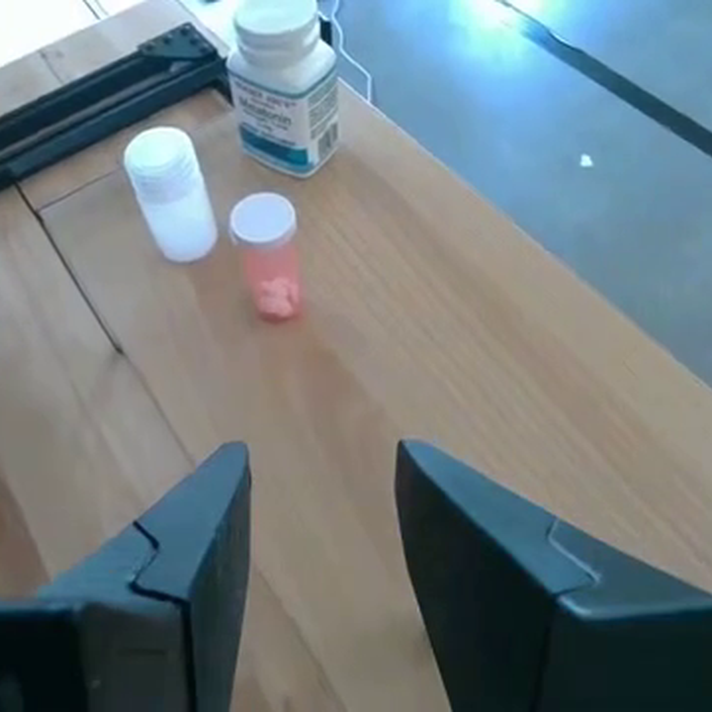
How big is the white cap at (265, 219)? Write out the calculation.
Physical span: about 2.6 cm
Edges: (230, 219), (295, 219)
Apparent span = 295 - 230 = 65 px
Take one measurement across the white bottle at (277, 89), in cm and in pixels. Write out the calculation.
Physical span: about 5.3 cm
Edges: (232, 89), (337, 89)
Apparent span = 337 - 232 = 105 px
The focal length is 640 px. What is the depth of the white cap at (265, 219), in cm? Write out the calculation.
Distance from the camera = focal length * physical span / apparent span = 640 * 2.6 / 65 = 25.6 cm
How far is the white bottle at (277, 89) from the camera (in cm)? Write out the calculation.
Distance from the camera = focal length * physical span / apparent span = 640 * 5.3 / 105 = 32.3 cm
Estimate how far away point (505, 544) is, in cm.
6.9
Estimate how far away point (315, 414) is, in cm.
28.0
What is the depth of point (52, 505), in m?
0.429
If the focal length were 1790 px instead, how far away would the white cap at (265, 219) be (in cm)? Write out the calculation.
Distance from the camera = focal length * physical span / apparent span = 1790 * 2.6 / 65 = 71.6 cm
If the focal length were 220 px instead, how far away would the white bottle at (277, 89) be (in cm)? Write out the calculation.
Distance from the camera = focal length * physical span / apparent span = 220 * 5.3 / 105 = 11.1 cm
